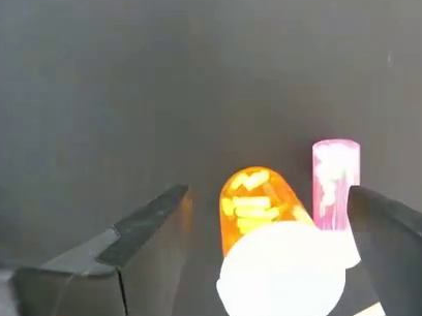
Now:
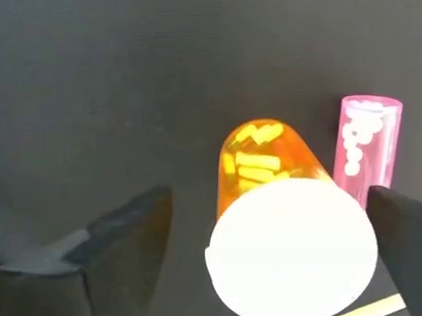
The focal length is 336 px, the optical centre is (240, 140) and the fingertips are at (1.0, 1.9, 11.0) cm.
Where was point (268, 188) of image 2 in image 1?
[262, 232]
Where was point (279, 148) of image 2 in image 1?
[267, 190]
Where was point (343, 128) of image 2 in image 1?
[316, 168]
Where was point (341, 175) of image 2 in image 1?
[320, 205]
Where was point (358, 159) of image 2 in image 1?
[332, 191]
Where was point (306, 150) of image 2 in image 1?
[289, 190]
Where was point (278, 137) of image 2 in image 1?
[266, 182]
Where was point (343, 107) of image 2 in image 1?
[314, 152]
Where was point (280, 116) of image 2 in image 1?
[265, 162]
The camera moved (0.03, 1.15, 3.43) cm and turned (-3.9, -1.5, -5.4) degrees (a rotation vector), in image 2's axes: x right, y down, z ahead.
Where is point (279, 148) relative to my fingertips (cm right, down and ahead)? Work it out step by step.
Match in image 1: (267, 190)
Lens distortion: small
Corrected for the turn = (267, 190) rotated by (3.9, 1.5, 5.4) degrees = (272, 170)
Disparity in y = 170 - 148 = 22 px
Pixels from centre = 170 - 140 = 30 px
Depth = (focal length * move down - pixels from centre * move ahead) / disparity = (336 * 1.15 - 30 * 3.43) / 22 = (386.4 - 102.9) / 22 = 283.5 / 22 = 12.9 cm
Right of the camera = (x - centre x) * depth / focal length = (279 - 240) * 12.9 / 336 = 1.5 cm
Down from the camera = (y - centre y) * depth / focal length = (148 - 140) * 12.9 / 336 = 0.3 cm
From the fingertips = (right, down, depth) - fingertips = (1.5, 0.3, 12.9) - (1.0, 1.9, 11.0) = (0.5, -1.6, 1.9) cm
Between the fingers? no
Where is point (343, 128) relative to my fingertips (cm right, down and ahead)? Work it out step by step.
Match in image 1: (316, 168)
Lens distortion: small
Corrected for the turn = (316, 168) rotated by (3.9, 1.5, 5.4) degrees = (323, 153)
Disparity in y = 153 - 128 = 25 px
Pixels from centre = 153 - 140 = 13 px
Depth = (focal length * move down - pixels from centre * move ahead) / disparity = (336 * 1.15 - 13 * 3.43) / 25 = (386.4 - 44.59) / 25 = 341.81 / 25 = 13.7 cm
Right of the camera = (x - centre x) * depth / focal length = (343 - 240) * 13.7 / 336 = 4.2 cm
Down from the camera = (y - centre y) * depth / focal length = (128 - 140) * 13.7 / 336 = -0.5 cm
From the fingertips = (right, down, depth) - fingertips = (4.2, -0.5, 13.7) - (1.0, 1.9, 11.0) = (3.2, -2.4, 2.7) cm
Between the fingers? no
